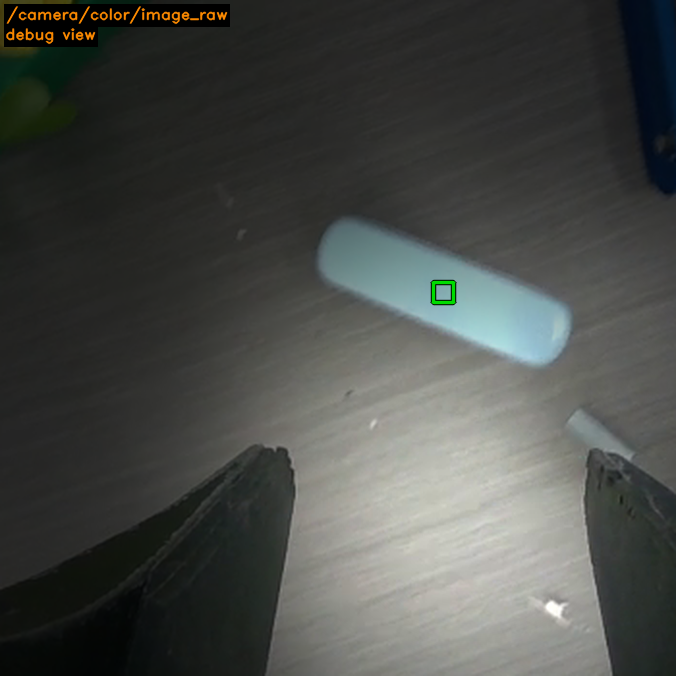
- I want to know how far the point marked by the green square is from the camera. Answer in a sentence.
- The point marked by the green square lies at roughly 11.5 inches from the camera.
